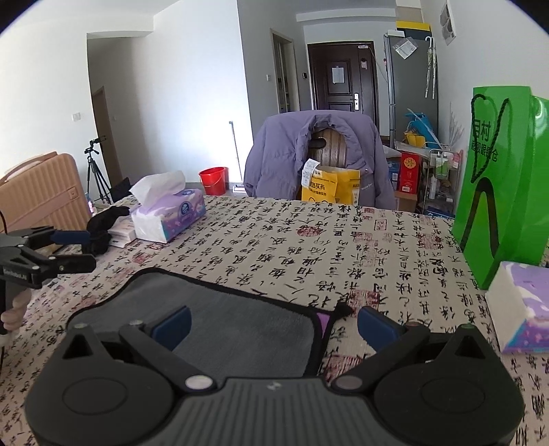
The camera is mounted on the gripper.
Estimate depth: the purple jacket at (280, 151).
0.91 m
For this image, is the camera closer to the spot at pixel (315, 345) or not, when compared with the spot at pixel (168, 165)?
yes
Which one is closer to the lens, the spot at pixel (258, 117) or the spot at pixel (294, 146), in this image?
the spot at pixel (294, 146)
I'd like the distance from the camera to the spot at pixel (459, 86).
1.20 m
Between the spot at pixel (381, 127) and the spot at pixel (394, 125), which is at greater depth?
the spot at pixel (381, 127)
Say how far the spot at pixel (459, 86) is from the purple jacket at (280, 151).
1.55 m
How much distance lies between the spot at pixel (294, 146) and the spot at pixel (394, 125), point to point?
2.09 m
